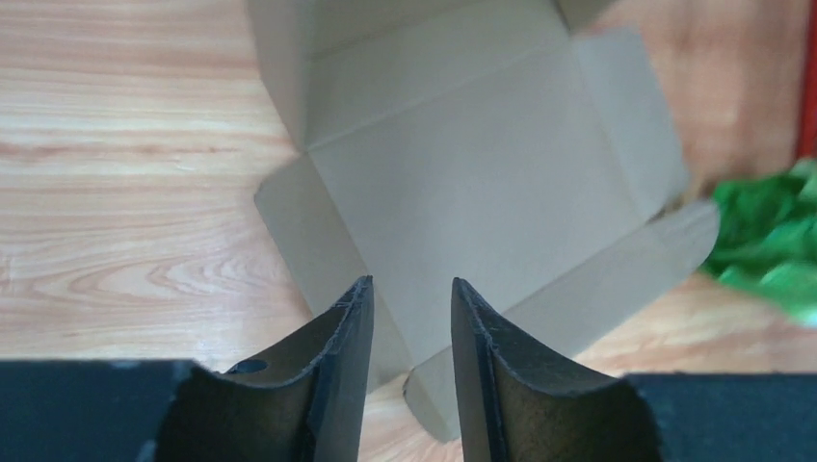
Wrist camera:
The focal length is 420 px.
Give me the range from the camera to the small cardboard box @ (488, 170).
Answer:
34.0 cm
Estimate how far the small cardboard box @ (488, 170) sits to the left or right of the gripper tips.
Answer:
right 6.0 cm
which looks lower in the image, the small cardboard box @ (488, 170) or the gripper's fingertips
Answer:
the gripper's fingertips
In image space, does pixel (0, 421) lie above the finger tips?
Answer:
no
